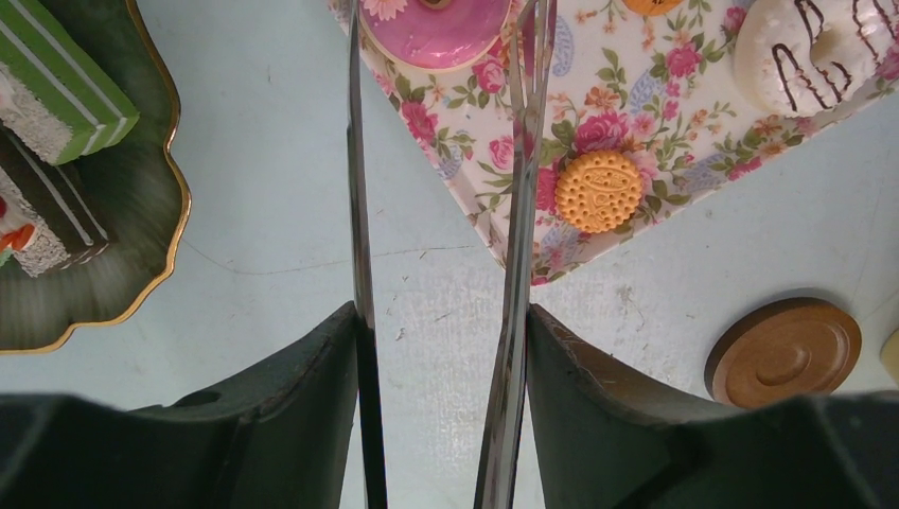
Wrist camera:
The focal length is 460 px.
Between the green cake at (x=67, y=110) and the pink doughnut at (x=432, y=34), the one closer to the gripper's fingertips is the pink doughnut.
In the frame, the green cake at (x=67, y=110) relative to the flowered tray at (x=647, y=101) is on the left.
